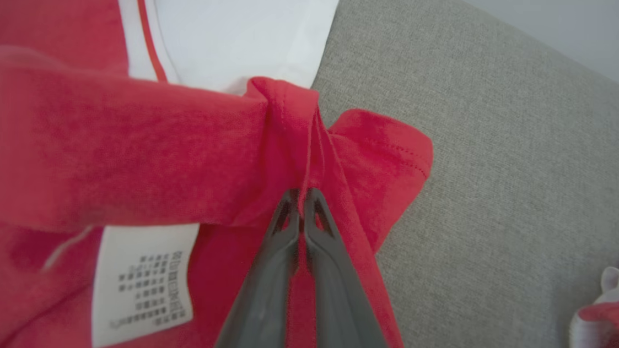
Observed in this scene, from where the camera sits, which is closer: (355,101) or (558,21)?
(355,101)

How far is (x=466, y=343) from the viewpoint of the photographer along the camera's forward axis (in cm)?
11.8

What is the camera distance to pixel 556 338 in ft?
0.41

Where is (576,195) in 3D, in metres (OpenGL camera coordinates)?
(0.159, -0.013, -0.155)

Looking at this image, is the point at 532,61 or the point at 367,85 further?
the point at 532,61

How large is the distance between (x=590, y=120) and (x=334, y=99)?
18.7cm

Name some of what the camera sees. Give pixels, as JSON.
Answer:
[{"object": "white care label", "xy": [143, 283]}]

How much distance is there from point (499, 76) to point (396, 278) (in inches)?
6.00

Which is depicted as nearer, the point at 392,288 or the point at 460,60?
the point at 392,288

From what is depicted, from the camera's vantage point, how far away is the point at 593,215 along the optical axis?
5.98 inches

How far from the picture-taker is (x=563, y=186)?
0.15 m

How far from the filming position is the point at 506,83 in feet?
0.58

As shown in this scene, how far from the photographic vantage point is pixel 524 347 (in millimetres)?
121

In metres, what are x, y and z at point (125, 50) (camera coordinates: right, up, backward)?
(-0.087, 0.058, -0.124)

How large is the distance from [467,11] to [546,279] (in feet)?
0.59

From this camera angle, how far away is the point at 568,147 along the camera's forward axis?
0.550 feet

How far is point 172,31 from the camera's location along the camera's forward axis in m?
0.14

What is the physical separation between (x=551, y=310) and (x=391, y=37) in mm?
172
